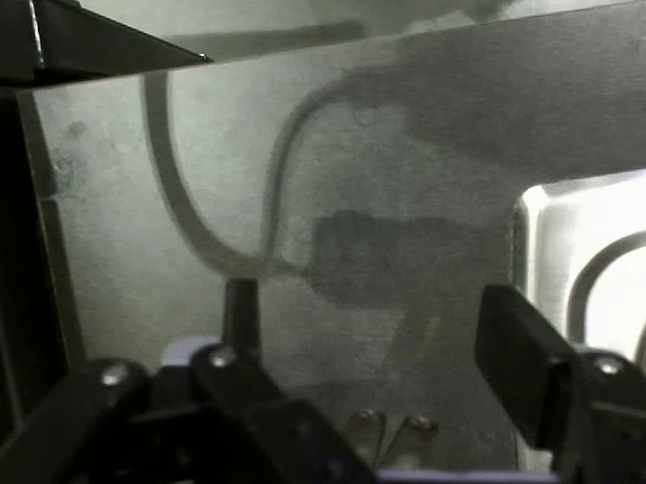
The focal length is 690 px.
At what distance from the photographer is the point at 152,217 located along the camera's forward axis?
26.5cm

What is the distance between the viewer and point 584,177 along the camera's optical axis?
10.30 inches

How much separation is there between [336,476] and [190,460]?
39mm

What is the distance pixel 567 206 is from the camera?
25.8 centimetres

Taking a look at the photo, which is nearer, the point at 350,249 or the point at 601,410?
the point at 601,410

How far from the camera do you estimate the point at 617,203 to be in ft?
0.844

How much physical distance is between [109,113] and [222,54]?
0.924 m

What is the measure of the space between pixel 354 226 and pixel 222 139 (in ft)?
0.197

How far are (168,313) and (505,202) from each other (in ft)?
0.447

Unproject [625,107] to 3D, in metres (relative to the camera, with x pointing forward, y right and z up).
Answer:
(0.257, 0.106, 0.047)

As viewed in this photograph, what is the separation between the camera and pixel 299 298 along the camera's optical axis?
0.271 meters

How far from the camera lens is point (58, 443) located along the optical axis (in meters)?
0.093

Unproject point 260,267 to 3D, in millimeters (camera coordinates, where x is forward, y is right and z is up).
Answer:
(269, -25, -10)

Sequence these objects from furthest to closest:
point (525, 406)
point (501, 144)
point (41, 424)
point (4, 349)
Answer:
1. point (501, 144)
2. point (4, 349)
3. point (525, 406)
4. point (41, 424)

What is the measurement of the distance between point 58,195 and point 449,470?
0.192 m

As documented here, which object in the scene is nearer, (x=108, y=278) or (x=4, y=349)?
(x=4, y=349)

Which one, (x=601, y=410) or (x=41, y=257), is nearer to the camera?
(x=601, y=410)

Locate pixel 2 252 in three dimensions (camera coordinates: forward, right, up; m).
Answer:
(0.244, -0.118, -0.004)

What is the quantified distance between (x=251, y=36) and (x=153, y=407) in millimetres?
1087

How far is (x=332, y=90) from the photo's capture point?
257mm

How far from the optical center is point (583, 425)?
10.5cm

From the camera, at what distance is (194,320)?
0.895 ft

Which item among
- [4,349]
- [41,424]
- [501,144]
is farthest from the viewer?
[501,144]
